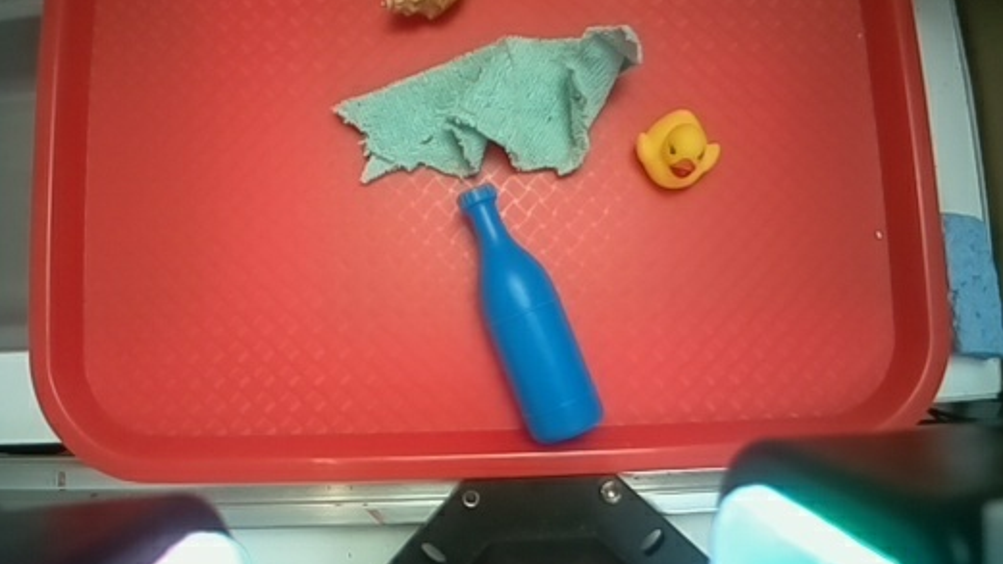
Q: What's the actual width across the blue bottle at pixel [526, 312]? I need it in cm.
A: 3.1 cm
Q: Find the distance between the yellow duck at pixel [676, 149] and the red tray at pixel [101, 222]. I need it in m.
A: 0.256 m
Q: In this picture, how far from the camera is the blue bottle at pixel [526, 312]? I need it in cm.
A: 25.3 cm
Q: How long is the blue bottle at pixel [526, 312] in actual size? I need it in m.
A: 0.109 m
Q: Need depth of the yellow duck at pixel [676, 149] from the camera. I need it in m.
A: 0.262 m
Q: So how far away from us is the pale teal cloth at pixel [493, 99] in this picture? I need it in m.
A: 0.273 m
